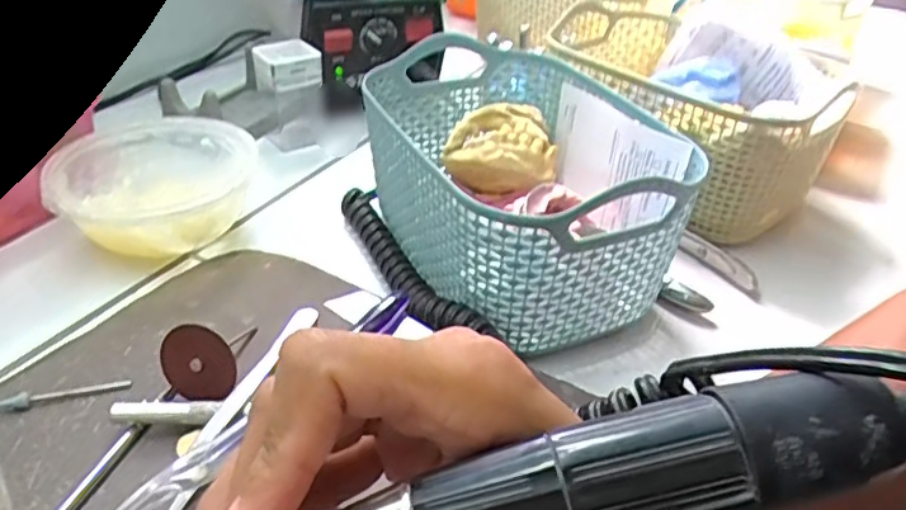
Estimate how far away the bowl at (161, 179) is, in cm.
37.6
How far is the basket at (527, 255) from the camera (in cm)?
35.4
